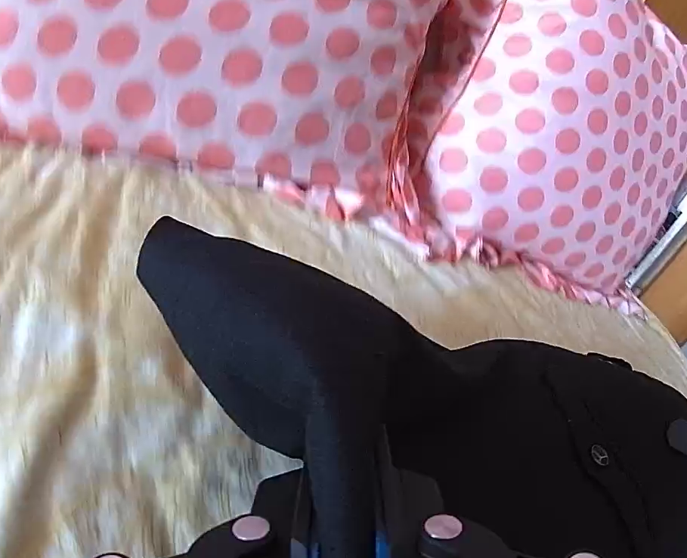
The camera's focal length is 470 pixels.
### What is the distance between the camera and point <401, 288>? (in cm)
35.0 centimetres.

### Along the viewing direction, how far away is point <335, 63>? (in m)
0.333 metres.

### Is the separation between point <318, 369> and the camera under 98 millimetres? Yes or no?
No.

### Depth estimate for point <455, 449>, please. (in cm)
15.4 centimetres.

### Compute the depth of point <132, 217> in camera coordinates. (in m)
0.270 metres.

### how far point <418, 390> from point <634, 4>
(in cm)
50.3 centimetres.

